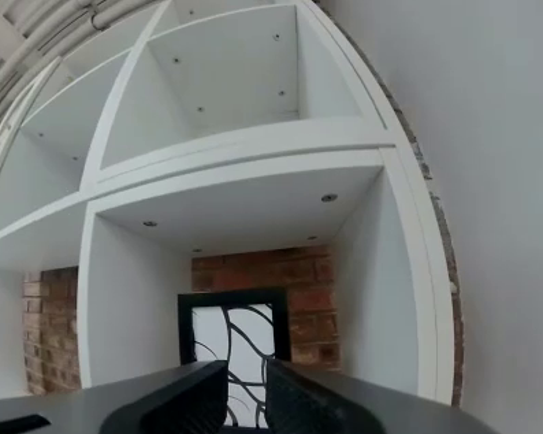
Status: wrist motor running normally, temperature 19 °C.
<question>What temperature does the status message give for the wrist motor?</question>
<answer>The wrist motor temperature is 19 °C.</answer>
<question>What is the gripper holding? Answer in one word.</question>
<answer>Nothing</answer>
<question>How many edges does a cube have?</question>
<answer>A cube has 12 edges.</answer>
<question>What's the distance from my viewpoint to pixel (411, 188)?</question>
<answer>0.140 m.</answer>
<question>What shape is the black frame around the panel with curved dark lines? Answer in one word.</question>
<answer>Rectangular</answer>
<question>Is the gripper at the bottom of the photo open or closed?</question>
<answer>The gripper looks slightly open, with a narrow gap between its fingers.</answer>
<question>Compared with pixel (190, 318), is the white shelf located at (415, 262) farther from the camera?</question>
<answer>No.</answer>
